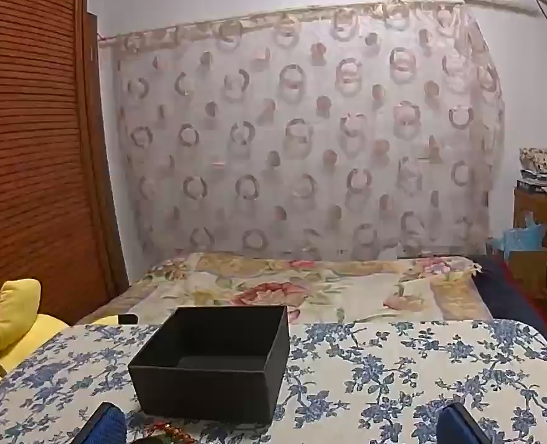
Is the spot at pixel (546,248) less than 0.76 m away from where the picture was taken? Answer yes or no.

No.

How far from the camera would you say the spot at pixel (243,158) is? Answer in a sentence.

The distance between the camera and the spot at pixel (243,158) comes out to 2.25 m.

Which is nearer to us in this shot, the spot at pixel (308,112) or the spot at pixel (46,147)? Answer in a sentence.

Of the spot at pixel (46,147) and the spot at pixel (308,112), the one nearer the lens is the spot at pixel (46,147).

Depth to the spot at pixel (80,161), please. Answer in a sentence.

In camera coordinates, the spot at pixel (80,161) has a depth of 1.31 m.

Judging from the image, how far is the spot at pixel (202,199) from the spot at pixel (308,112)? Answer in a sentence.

The distance separating the spot at pixel (202,199) and the spot at pixel (308,112) is roughly 0.82 m.

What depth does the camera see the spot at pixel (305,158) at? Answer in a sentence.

The z-distance from the camera to the spot at pixel (305,158) is 2.20 m.

